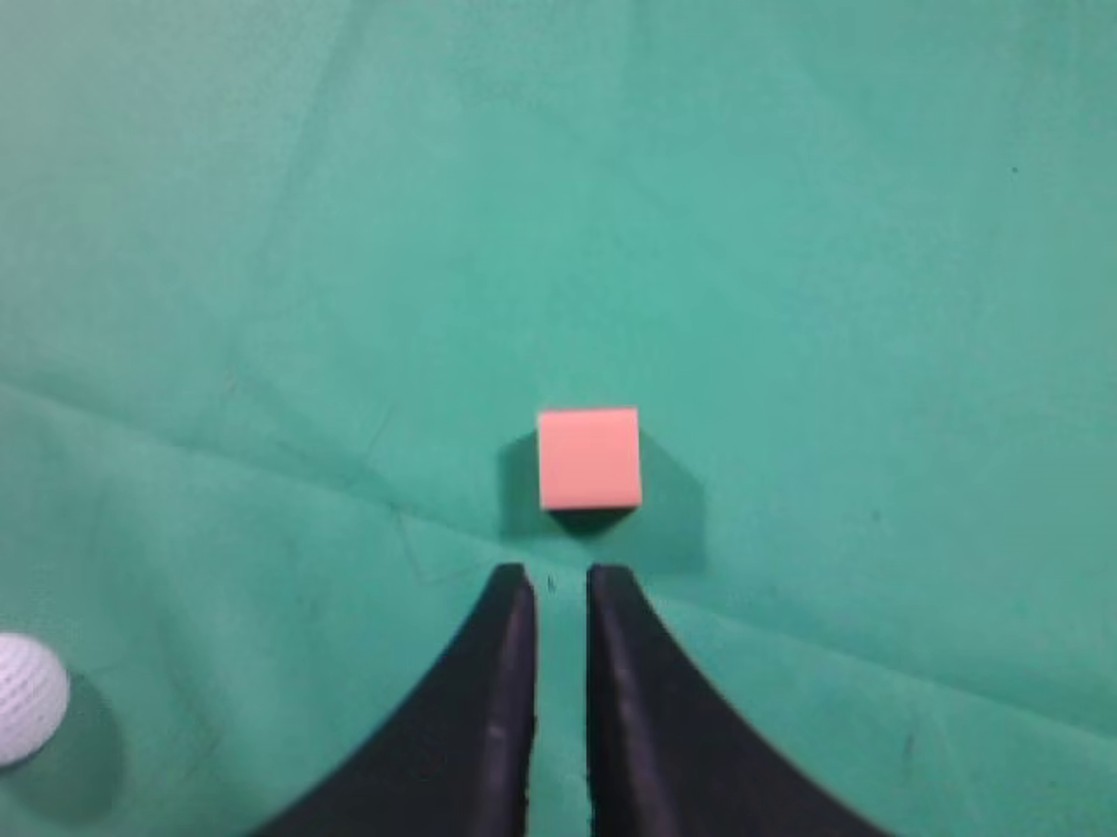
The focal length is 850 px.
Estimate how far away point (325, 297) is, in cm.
30.7
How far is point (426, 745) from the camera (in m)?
0.075
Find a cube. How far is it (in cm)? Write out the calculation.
Pixel: (587, 445)
Edge pixels: (540, 460), (640, 457)
Size in the image = sqrt((640 - 540)**2 + (460 - 457)**2) = 100 px
Real size ~ 3.0 cm
Distance from the camera = focal length * real size / size in the image = 850 * 3.0 / 100 = 25.5 cm
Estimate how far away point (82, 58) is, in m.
0.328
